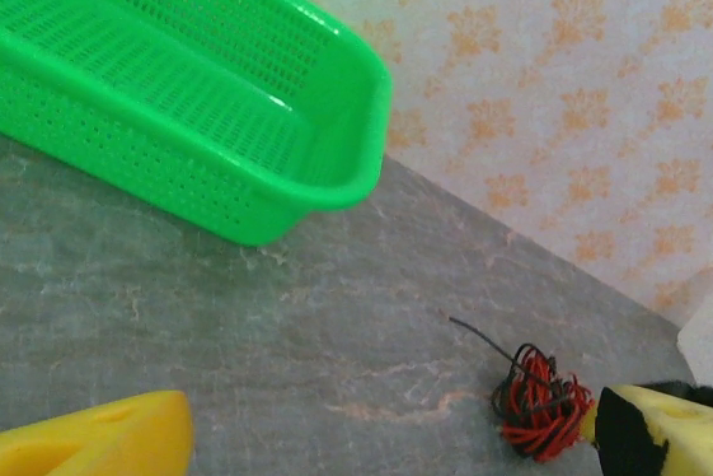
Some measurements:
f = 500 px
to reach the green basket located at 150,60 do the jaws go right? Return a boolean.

False

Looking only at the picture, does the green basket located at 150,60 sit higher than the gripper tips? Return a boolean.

True.

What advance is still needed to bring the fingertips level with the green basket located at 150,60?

Close to 38.4 centimeters.

